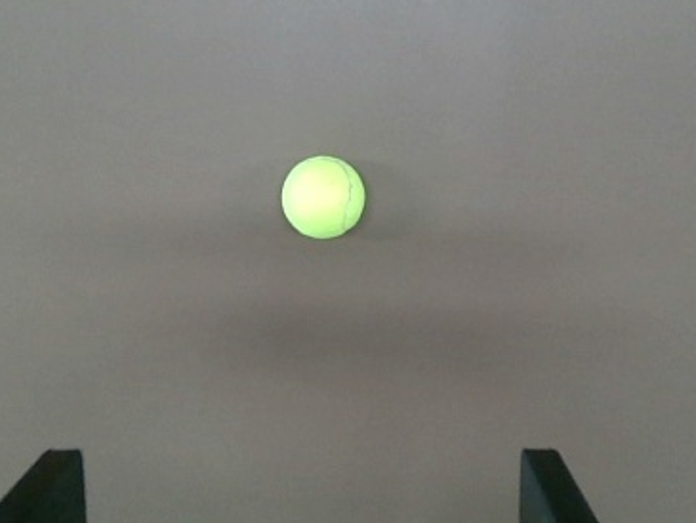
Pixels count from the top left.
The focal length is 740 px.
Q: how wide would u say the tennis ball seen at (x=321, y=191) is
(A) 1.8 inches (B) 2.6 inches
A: B
